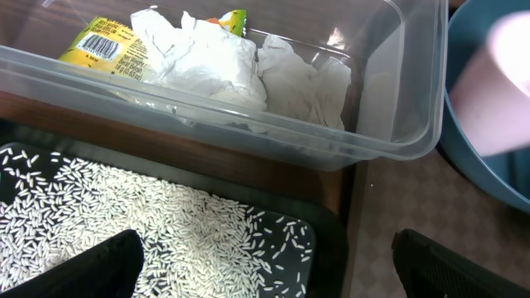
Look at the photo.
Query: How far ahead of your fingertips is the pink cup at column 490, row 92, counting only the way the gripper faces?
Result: 106 mm from the fingertips.
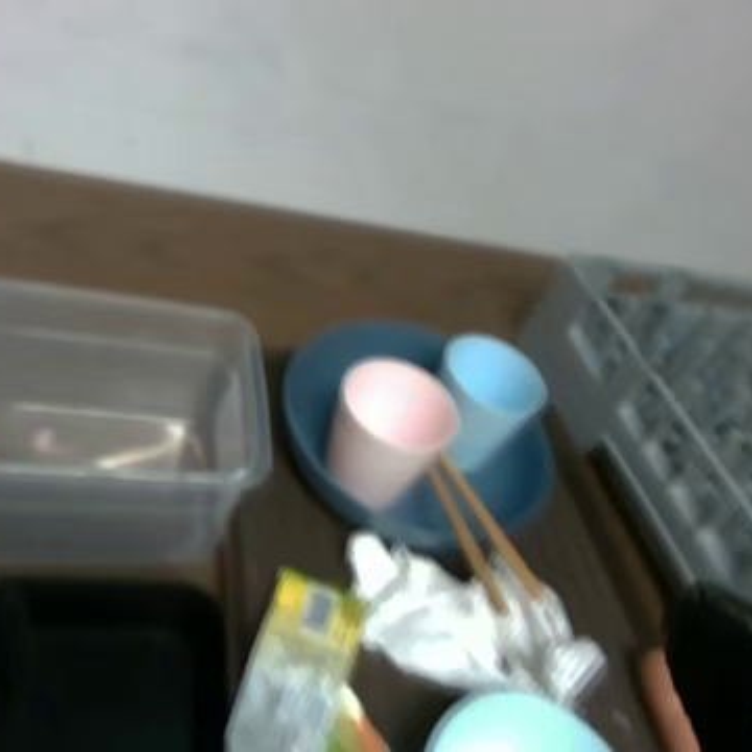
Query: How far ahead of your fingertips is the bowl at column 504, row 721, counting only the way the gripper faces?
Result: 171 mm from the fingertips.
